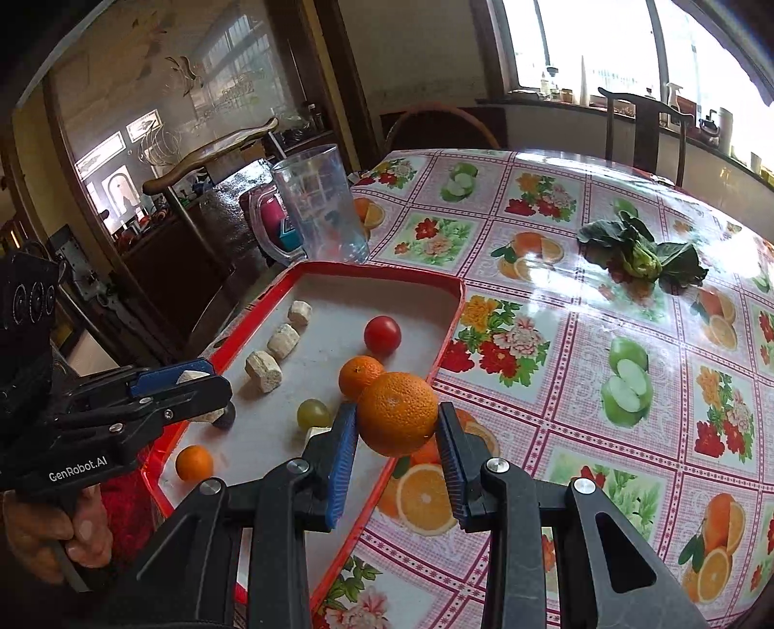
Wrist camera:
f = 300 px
Input: The orange at (398,414) or the green grape at (313,414): which one is farther away from the camera?
Output: The green grape.
Input: For the log: distance between the orange at (398,414) and the green grape at (313,414)?
Output: 12cm.
Input: Measure the width of the orange at (398,414) from the image.
Output: 3cm.
Input: For the leafy green vegetable at (644,257) and the fruit-print tablecloth at (581,387), which is farther from the camera?
Output: The leafy green vegetable.
